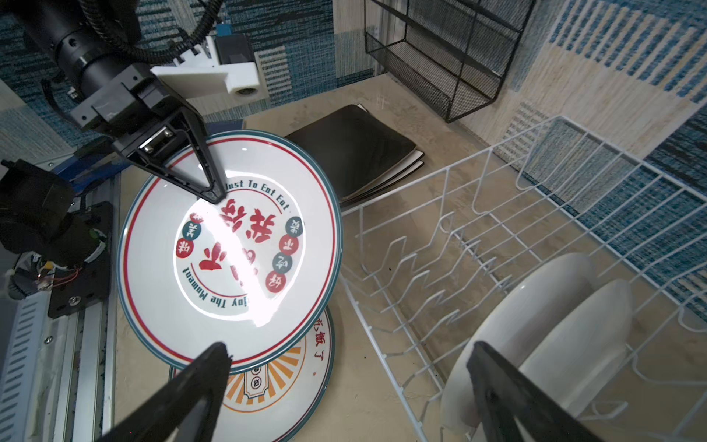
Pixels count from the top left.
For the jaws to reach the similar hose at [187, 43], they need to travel 0.143 m to the left, 0.118 m up and 0.207 m forward.
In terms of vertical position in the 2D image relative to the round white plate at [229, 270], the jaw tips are further down.
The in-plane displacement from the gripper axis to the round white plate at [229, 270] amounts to 0.108 m to the left and 0.056 m down.
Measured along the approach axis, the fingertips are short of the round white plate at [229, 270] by 0.124 m.
